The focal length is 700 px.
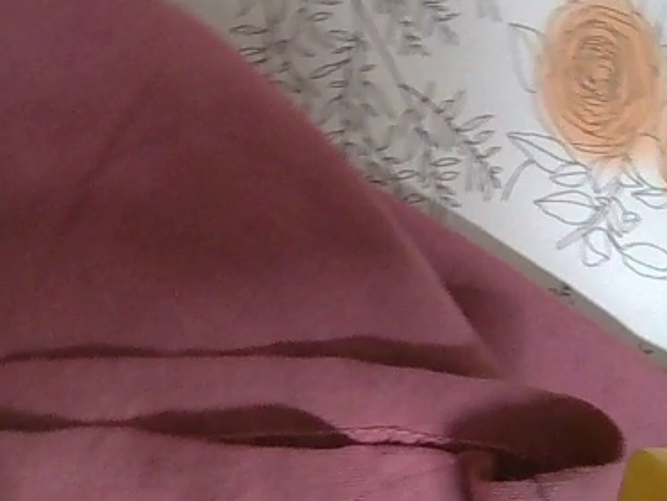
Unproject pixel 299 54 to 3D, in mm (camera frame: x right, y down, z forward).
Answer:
(-7, -39, 139)

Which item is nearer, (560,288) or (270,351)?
(270,351)

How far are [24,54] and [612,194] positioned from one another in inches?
5.55

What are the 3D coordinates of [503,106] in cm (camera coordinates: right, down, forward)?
(3.8, -3.3, 16.2)

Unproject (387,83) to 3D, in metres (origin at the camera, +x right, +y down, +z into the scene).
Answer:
(0.011, -0.035, 0.149)

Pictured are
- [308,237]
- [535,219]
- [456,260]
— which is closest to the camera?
[308,237]

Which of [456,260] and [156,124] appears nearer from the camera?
[156,124]

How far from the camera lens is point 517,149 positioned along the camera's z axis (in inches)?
6.50

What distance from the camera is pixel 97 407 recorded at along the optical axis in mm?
110

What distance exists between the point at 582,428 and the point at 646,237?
74mm

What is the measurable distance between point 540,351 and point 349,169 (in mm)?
64

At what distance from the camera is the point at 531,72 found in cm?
16.5

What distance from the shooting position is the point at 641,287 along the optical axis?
185 mm

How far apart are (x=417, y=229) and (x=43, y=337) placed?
0.07 metres

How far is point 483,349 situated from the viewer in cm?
13.8

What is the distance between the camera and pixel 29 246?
4.04 inches

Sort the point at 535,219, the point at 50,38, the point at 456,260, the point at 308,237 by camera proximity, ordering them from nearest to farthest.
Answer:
the point at 50,38, the point at 308,237, the point at 456,260, the point at 535,219

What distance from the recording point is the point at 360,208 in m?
0.12

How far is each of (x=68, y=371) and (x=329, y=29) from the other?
0.275 feet

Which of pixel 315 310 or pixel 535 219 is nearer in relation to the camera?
pixel 315 310

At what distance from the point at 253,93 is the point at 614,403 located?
0.11 metres

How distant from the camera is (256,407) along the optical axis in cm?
12.0

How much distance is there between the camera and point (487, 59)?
16.0 cm
